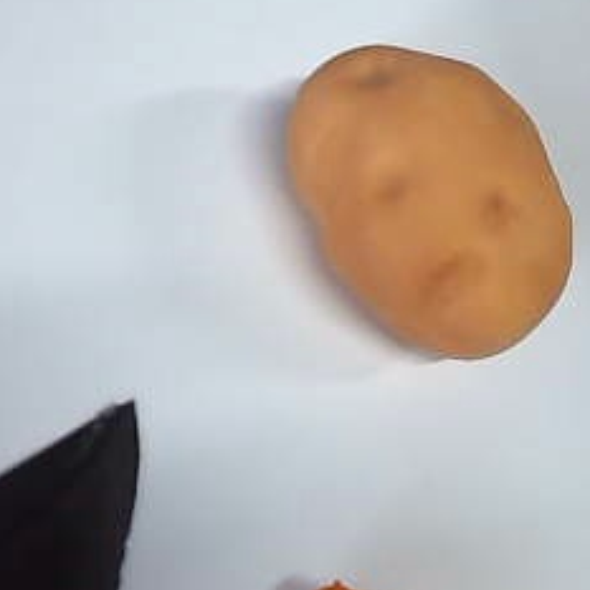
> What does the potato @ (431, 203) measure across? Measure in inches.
2.7 in
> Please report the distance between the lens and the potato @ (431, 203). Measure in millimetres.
291 mm
